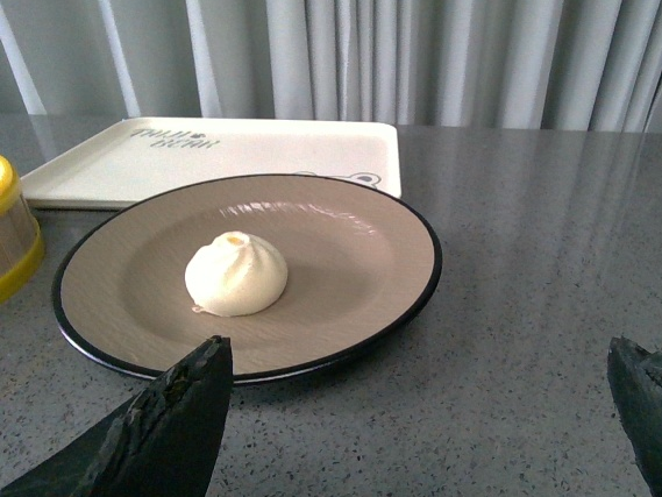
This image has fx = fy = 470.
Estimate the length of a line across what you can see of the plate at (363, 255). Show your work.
Real size: about 21.0 cm
Opposite edges: (54, 301), (441, 258)
Size in the image = sqrt((441 - 54)^2 + (301 - 258)^2) = 389 px
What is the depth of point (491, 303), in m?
0.323
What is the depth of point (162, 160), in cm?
55.2
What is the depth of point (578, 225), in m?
0.431
